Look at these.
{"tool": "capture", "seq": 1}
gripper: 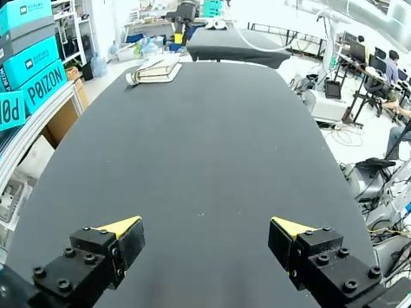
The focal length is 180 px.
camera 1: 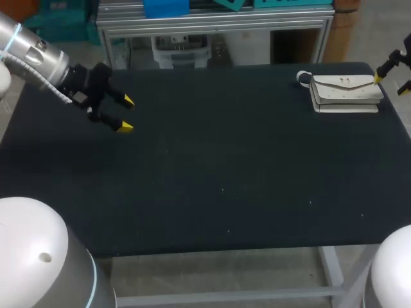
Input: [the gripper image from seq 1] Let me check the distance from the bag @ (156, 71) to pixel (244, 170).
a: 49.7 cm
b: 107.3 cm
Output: a
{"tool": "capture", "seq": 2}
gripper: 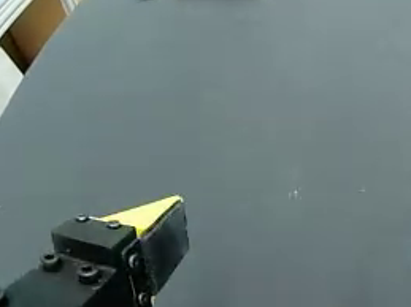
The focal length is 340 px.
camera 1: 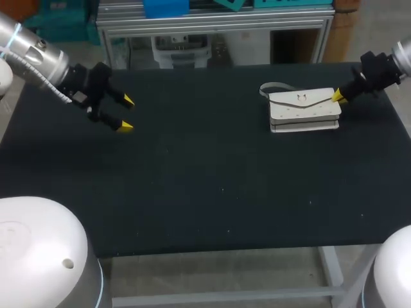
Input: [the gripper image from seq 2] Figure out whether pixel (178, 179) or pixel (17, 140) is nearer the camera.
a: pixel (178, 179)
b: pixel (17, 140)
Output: a
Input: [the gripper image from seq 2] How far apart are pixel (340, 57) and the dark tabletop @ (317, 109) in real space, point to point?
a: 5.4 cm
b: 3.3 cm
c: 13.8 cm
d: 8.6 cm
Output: d
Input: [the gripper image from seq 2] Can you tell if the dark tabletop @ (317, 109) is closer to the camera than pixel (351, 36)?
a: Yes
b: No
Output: a
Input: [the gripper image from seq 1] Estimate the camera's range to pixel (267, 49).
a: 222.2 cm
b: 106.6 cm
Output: b
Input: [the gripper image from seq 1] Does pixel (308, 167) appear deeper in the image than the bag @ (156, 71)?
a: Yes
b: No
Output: b
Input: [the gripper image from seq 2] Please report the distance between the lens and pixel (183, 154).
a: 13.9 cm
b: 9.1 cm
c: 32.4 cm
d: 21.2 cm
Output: c
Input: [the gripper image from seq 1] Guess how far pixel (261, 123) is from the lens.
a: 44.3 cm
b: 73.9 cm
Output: a
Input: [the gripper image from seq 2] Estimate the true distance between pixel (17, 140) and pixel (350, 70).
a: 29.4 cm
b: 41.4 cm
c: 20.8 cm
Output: b
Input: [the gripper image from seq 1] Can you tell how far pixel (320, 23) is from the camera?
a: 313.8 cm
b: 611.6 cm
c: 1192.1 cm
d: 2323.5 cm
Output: a
